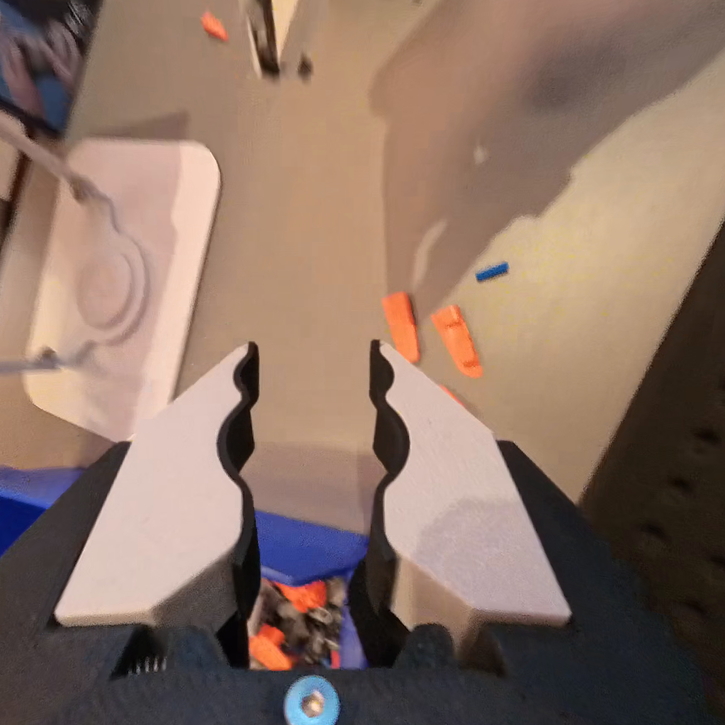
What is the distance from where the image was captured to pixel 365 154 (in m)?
0.277

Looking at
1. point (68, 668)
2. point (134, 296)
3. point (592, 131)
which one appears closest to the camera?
point (68, 668)

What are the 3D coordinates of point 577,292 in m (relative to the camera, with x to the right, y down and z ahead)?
(0.102, -0.033, 0.232)

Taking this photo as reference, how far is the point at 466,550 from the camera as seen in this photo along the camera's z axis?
0.232ft

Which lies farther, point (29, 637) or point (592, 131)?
point (592, 131)

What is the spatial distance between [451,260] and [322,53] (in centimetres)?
16.0

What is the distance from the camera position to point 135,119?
347mm

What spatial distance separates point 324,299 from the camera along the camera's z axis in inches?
10.95

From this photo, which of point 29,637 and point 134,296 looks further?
point 134,296

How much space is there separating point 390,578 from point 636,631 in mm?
33

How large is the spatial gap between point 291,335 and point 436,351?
0.299ft

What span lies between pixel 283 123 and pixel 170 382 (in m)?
0.189

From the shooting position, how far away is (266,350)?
0.950 ft

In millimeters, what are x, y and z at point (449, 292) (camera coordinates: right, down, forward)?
(46, -37, 253)

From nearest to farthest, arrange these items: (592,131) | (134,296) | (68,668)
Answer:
(68,668) → (592,131) → (134,296)

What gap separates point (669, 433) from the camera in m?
0.198

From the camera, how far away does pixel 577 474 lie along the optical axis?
0.737ft

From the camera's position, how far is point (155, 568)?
0.207ft

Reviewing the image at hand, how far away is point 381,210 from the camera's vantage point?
0.270 metres

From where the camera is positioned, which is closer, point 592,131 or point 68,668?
point 68,668

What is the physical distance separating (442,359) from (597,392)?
0.244ft

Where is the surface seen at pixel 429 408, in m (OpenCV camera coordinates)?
(0.015, 0.011, 0.104)

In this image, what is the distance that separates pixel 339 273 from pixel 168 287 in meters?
0.133
